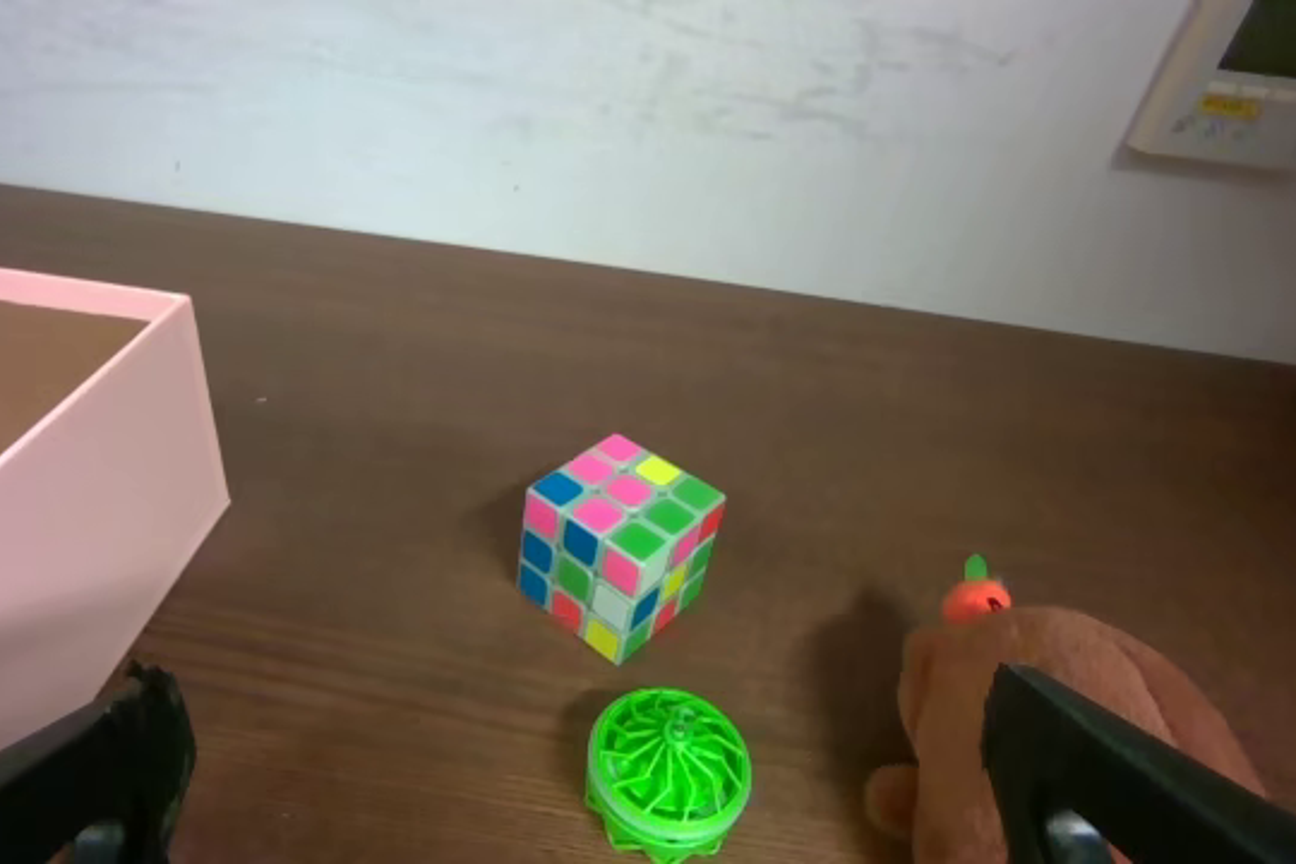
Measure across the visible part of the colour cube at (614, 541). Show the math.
Physical span ≈ 7.6 cm
Opposite edges: (557, 619), (671, 464)
Apparent span = √((671 - 557)² + (619 - 464)²) = 192 px
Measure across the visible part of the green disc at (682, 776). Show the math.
Physical span ≈ 5.0 cm
Opposite edges: (589, 776), (750, 776)
Apparent span = 750 - 589 = 161 px
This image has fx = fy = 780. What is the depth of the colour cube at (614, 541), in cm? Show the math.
Distance from the camera = focal length · physical span / apparent span = 780 · 7.6 / 192 = 30.9 cm
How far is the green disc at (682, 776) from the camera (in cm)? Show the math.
Distance from the camera = focal length · physical span / apparent span = 780 · 5.0 / 161 = 24.2 cm
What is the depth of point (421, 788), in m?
0.25
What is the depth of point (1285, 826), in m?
0.06
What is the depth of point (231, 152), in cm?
58.5
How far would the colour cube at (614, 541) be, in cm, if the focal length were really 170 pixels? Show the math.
Distance from the camera = focal length · physical span / apparent span = 170 · 7.6 / 192 = 6.7 cm
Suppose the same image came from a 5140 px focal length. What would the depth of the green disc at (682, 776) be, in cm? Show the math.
Distance from the camera = focal length · physical span / apparent span = 5140 · 5.0 / 161 = 159.6 cm
